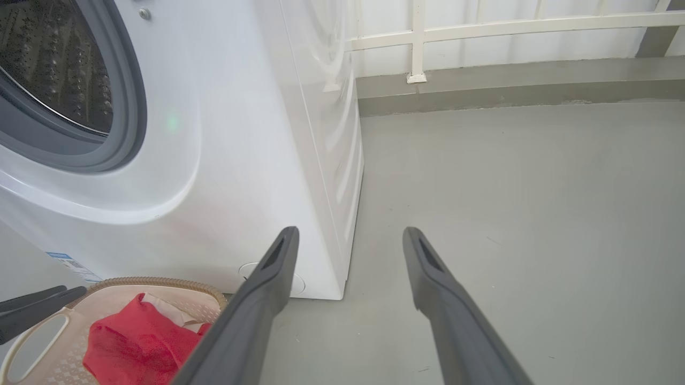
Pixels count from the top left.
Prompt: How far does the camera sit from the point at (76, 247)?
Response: About 0.454 meters.

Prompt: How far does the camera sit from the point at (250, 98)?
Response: About 0.221 meters.

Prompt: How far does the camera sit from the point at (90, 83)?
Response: About 0.531 meters.

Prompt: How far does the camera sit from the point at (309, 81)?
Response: About 0.278 meters.

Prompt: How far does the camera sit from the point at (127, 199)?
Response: About 0.363 meters.

